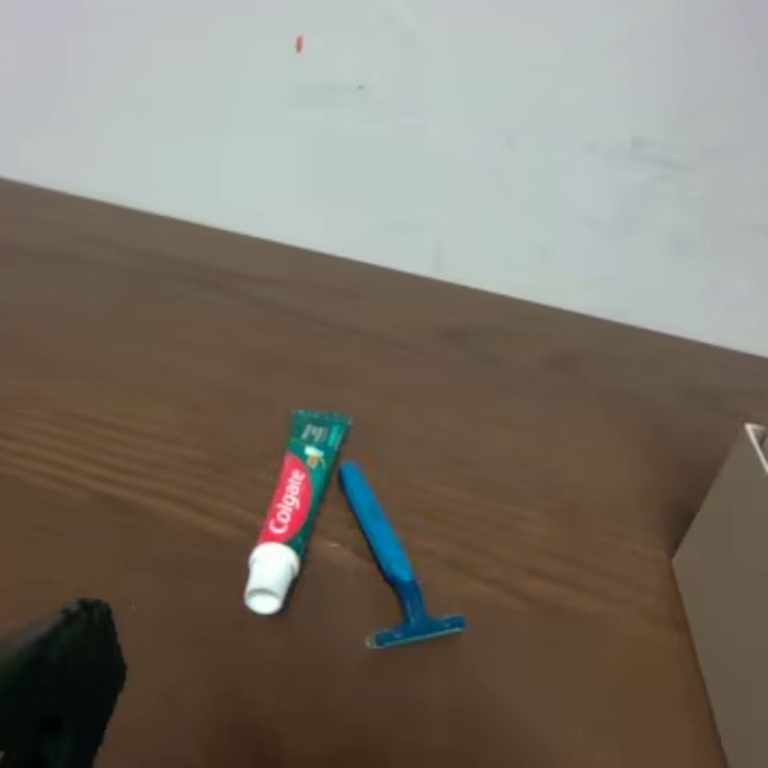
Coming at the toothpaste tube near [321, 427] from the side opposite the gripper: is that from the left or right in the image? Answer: left
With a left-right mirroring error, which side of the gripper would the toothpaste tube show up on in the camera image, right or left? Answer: right
